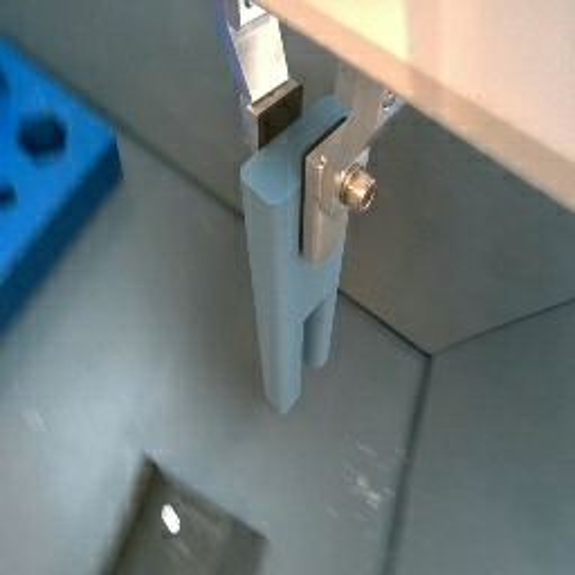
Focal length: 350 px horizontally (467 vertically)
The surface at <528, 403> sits 33.0 cm from the camera.
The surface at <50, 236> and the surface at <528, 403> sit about 45.5 cm from each other.
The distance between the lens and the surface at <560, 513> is 28.4 cm.
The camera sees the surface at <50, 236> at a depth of 30.7 cm.
